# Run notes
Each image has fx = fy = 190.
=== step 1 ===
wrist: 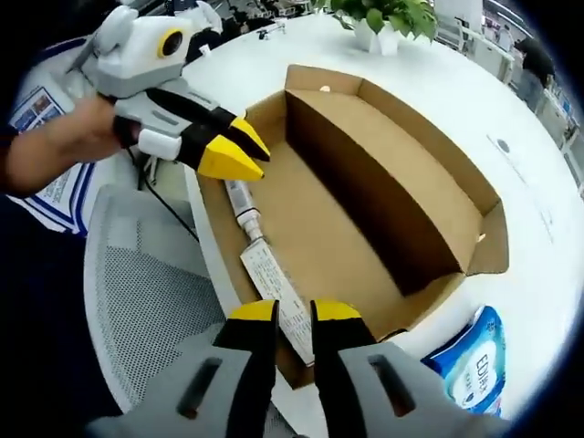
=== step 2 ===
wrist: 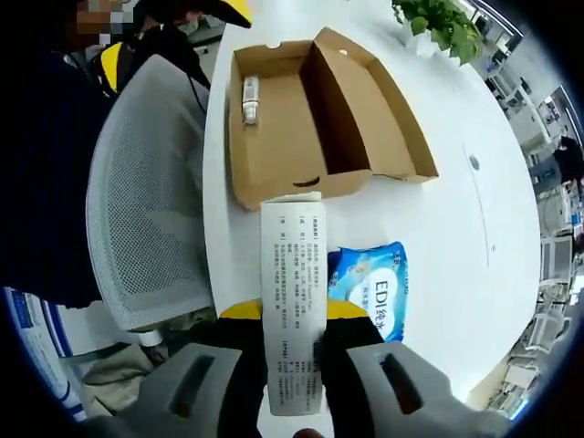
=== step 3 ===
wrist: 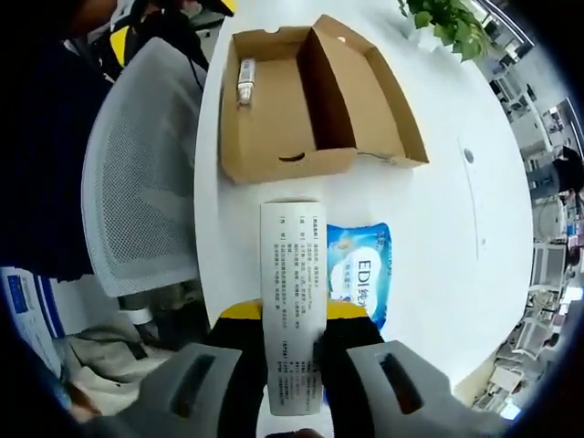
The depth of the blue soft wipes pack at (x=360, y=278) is twenty-four centimetres.
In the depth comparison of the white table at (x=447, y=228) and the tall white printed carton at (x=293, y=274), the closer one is the tall white printed carton.
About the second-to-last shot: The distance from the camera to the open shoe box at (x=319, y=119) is thirty centimetres.
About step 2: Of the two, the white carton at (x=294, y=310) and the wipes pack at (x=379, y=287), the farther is the wipes pack.
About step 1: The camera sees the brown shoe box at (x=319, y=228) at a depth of twenty-three centimetres.
